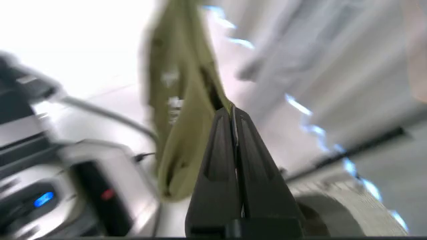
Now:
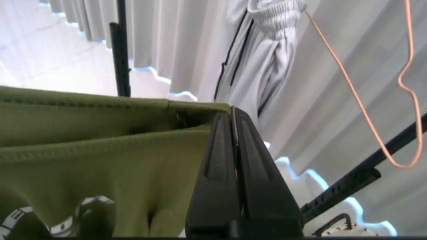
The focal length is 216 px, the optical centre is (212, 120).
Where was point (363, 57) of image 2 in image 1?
out of view
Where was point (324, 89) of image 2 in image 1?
[393, 64]
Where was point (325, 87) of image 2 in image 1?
[394, 63]
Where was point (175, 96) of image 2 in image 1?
[234, 41]
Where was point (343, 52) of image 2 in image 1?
out of view
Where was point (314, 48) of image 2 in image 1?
[401, 16]
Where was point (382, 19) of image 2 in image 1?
out of view
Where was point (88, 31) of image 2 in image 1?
out of view
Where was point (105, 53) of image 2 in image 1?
out of view
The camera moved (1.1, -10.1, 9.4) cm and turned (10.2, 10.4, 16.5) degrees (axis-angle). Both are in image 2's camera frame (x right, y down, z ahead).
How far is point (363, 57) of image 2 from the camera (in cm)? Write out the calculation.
Match in image 1: out of view, so can't triangulate
Depth by eye ~ 82.6 cm
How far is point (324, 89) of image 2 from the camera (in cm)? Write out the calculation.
Match in image 1: (393, 64)
Lens distortion: small
Corrected for the turn = (393, 64) rotated by (-10.2, -10.4, -16.5) degrees = (315, 71)
Disparity in y = 71 - 89 = -18 px
Pixels from centre = 71 - 120 = -49 px
Depth = (focal length * move down - pixels from centre * move ahead) / disparity = (216 * (-10.1) - (-49) * 9.4) / (-18) = (-2181.6 - (-460.6)) / (-18) = -1721 / (-18) = 95.6 cm
